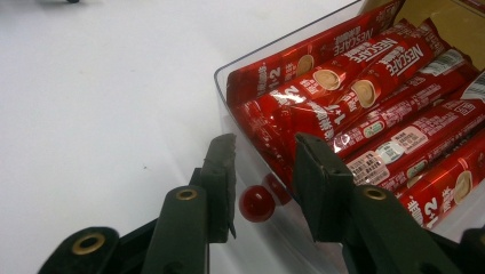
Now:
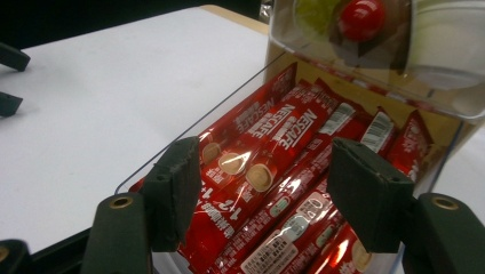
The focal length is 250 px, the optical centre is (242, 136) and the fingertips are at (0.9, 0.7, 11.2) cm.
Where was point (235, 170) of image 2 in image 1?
[330, 86]
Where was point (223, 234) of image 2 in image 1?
[324, 135]
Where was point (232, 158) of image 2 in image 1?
[328, 74]
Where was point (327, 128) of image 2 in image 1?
[432, 69]
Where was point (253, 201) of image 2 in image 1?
[355, 113]
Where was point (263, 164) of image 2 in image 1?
[370, 81]
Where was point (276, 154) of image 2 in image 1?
[382, 76]
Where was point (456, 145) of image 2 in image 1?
out of view
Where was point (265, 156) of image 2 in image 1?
[372, 75]
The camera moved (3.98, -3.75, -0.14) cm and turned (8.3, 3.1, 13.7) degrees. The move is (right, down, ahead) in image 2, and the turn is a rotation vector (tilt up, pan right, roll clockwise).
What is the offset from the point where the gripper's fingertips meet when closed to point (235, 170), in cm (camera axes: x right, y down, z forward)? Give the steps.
Same point in image 1: (330, 86)
Lens distortion: small
Without the rotation = (330, 86) rotated by (-8.3, -3.1, -13.7) degrees = (304, 106)
Disparity in x = 304 - 235 = 69 px
Pixels from centre = 304 - 242 = 62 px
Depth = (focal length * move right - pixels from centre * move ahead) / disparity = (250 * 3.98 - 62 * (-0.14)) / 69 = (995 - (-8.68)) / 69 = 1003.68 / 69 = 14.5 cm
Right of the camera = (x - centre x) * depth / focal length = (235 - 242) * 14.5 / 250 = -0.4 cm
Down from the camera = (y - centre y) * depth / focal length = (170 - 136) * 14.5 / 250 = 2.0 cm
From the fingertips = (right, down, depth) - fingertips = (-0.4, 2.0, 14.5) - (0.9, 0.7, 11.2) = (-1.3, 1.3, 3.3) cm
Between the fingers? no
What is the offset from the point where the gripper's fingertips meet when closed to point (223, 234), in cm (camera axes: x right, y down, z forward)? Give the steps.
Same point in image 1: (324, 135)
Lens distortion: small
Without the rotation = (324, 135) rotated by (-8.3, -3.1, -13.7) degrees = (311, 153)
Disparity in x = 311 - 223 = 88 px
Pixels from centre = 311 - 242 = 69 px
Depth = (focal length * move right - pixels from centre * move ahead) / disparity = (250 * 3.98 - 69 * (-0.14)) / 88 = (995 - (-9.66)) / 88 = 1004.66 / 88 = 11.4 cm
Right of the camera = (x - centre x) * depth / focal length = (223 - 242) * 11.4 / 250 = -0.9 cm
Down from the camera = (y - centre y) * depth / focal length = (234 - 136) * 11.4 / 250 = 4.5 cm
From the fingertips = (right, down, depth) - fingertips = (-0.9, 4.5, 11.4) - (0.9, 0.7, 11.2) = (-1.8, 3.8, 0.2) cm
Between the fingers? no
